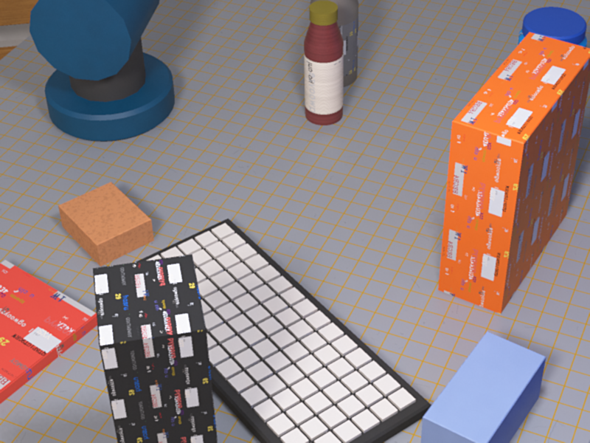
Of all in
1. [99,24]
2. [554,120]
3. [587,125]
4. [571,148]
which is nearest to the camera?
[554,120]

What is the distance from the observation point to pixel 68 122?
1.233 m

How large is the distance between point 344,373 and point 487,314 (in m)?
0.158

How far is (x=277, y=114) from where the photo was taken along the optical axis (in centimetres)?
127.5

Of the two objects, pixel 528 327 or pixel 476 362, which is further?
pixel 528 327

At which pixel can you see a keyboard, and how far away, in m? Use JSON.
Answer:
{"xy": [288, 351], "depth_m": 0.973}

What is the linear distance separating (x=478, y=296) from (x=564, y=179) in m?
0.145

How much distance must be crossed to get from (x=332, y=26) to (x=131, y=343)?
54.9cm

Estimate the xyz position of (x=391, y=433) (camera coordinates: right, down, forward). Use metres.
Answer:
(0.078, 0.170, 0.915)

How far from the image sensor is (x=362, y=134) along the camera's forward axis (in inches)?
48.86

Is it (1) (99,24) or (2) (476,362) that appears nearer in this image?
(2) (476,362)

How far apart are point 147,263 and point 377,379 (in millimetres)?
254

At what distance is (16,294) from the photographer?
3.413 feet

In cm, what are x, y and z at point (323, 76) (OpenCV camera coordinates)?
(3.0, -15.5, 121.4)

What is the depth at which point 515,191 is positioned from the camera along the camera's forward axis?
935mm

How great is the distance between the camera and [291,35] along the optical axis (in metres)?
1.403

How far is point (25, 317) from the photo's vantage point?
1.017 meters

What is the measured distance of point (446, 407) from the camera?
877 millimetres
